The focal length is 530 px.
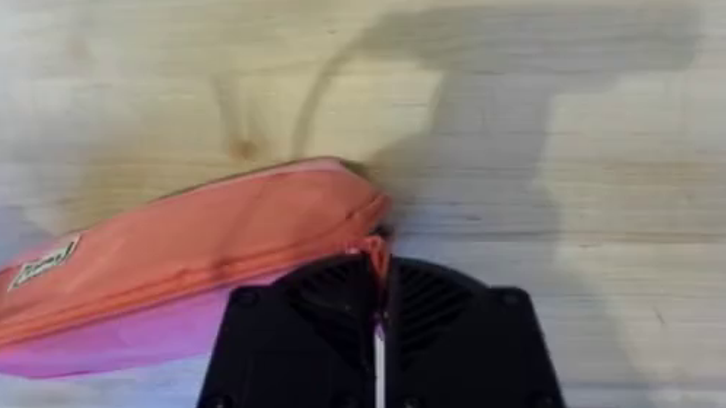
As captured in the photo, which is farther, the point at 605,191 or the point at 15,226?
the point at 15,226

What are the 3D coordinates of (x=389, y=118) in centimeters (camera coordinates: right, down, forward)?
(1.5, -4.6, 29.1)

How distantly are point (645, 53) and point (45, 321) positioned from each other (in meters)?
0.312

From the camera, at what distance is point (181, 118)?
29.9 centimetres

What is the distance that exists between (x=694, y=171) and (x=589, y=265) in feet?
0.245

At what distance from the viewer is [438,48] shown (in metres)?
0.283

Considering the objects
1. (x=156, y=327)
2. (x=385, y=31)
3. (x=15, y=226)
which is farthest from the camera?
(x=15, y=226)

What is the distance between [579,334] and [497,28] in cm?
17.9

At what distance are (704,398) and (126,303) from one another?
32.1 centimetres

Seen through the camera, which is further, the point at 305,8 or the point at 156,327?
the point at 305,8

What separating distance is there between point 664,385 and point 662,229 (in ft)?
0.314

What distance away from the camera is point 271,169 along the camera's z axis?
288 mm

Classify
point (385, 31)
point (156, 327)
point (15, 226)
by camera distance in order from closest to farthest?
point (156, 327) → point (385, 31) → point (15, 226)

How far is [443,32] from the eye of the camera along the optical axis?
281 millimetres

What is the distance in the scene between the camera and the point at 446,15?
10.99 inches

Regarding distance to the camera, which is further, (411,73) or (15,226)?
(15,226)

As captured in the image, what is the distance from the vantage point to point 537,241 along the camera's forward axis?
0.298m

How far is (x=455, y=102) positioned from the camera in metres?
0.287

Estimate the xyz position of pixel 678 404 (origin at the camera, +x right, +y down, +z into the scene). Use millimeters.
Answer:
(188, 119, 310)

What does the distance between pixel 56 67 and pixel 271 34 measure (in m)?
0.122

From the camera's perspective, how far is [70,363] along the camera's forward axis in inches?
9.52

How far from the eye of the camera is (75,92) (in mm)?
301

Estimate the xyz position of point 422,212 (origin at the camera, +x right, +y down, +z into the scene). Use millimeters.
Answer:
(33, 5, 299)
